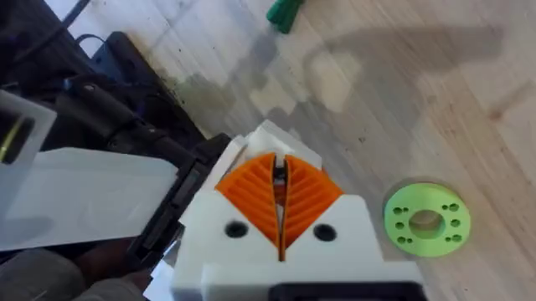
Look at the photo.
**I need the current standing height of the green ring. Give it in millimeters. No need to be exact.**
~20 mm

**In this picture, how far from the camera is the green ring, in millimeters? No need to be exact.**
~339 mm

